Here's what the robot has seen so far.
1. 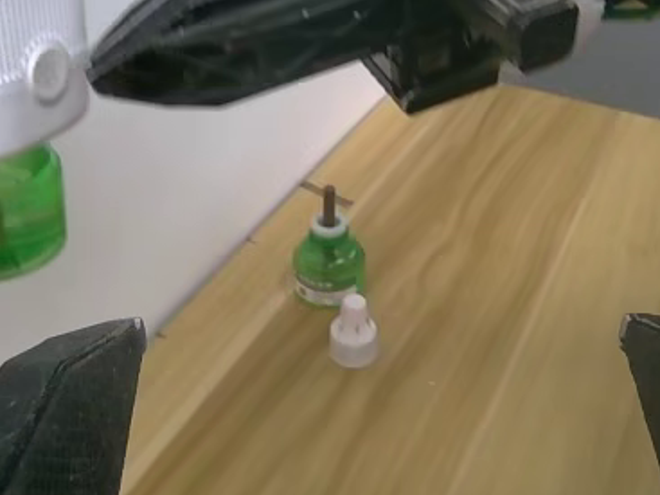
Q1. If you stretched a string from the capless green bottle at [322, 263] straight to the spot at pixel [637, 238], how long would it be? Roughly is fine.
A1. Approximately 22 centimetres

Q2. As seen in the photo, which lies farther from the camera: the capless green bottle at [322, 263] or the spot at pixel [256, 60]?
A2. The capless green bottle at [322, 263]

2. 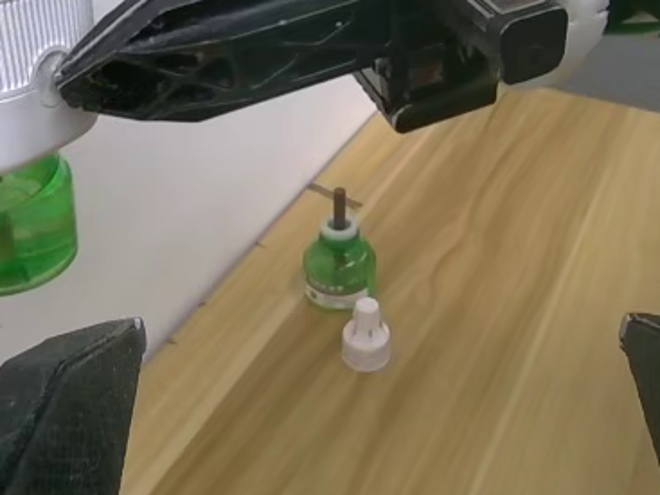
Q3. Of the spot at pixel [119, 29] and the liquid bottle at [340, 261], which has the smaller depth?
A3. The spot at pixel [119, 29]

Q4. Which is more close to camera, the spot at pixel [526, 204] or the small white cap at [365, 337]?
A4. The small white cap at [365, 337]

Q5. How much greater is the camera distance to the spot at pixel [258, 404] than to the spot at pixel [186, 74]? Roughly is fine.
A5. Approximately 22 centimetres

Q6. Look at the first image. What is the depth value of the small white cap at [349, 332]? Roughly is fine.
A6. Approximately 39 centimetres

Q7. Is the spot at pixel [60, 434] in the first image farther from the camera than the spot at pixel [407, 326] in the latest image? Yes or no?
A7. No

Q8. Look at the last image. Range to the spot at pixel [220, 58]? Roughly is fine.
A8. Approximately 15 centimetres

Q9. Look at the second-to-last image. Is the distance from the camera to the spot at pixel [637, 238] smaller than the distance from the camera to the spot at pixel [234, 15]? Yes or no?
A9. No

